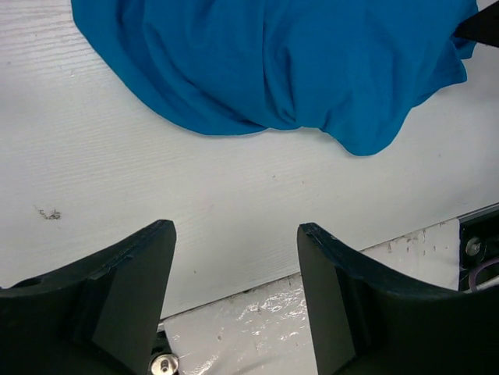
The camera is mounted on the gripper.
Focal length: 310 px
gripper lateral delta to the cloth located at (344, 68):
3 inches right
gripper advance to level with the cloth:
6 inches
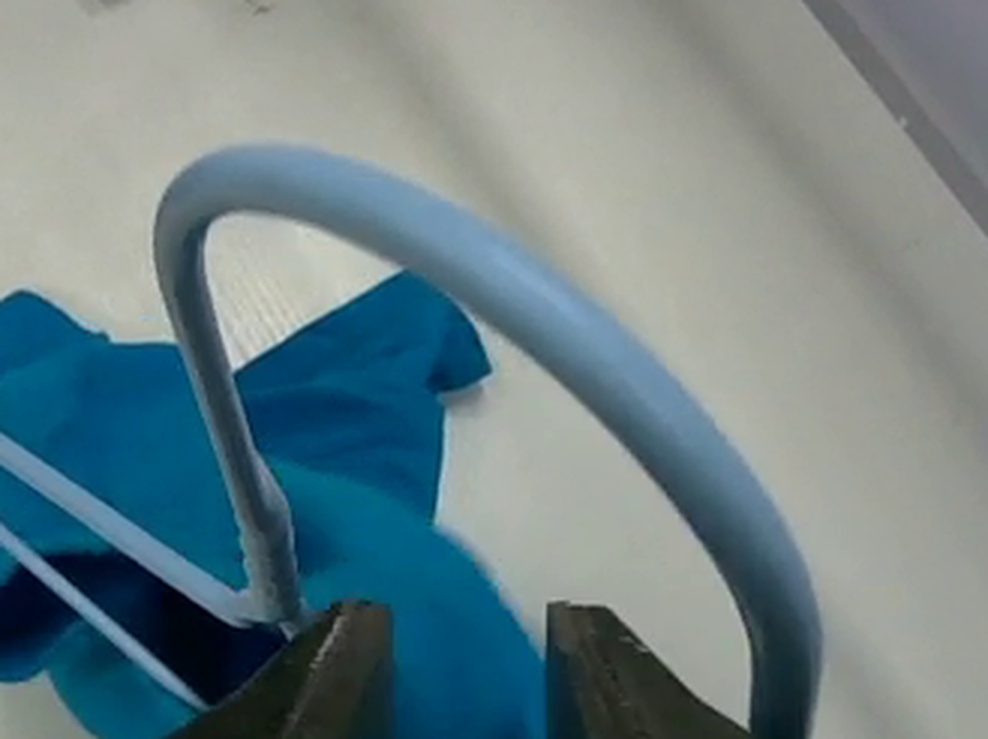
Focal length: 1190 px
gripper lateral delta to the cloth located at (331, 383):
2 inches left
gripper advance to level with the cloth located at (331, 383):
11 inches
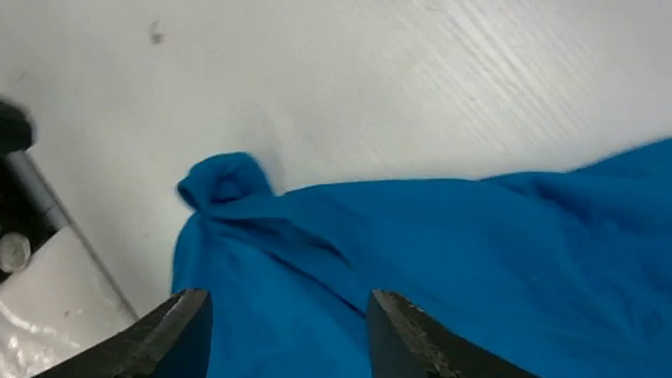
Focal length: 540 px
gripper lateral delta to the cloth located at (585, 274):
6 inches right
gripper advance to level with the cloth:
3 inches
